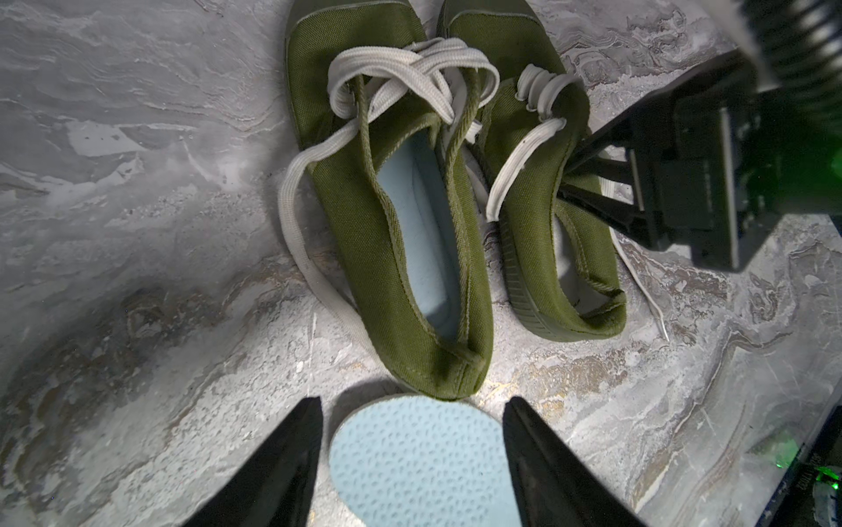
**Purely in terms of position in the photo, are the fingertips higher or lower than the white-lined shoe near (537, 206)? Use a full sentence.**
The fingertips are lower in the photo.

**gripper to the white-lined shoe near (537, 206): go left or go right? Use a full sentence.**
From the hand's current position, the white-lined shoe near (537, 206) is to the right.

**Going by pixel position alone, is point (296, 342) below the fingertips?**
No.

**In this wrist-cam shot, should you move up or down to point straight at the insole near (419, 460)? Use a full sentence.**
Aiming the end effector at the insole near (419, 460) requires, in the camera image, a move down.

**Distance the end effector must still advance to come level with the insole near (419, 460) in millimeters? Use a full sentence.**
The fingertips would come level with the insole near (419, 460) after a forward move of 50 mm.

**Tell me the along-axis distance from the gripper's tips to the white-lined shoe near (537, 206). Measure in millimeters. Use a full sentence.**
Ignoring sideways offset, the white-lined shoe near (537, 206) is ahead of the fingertips along the gripper's axis by 107 mm.

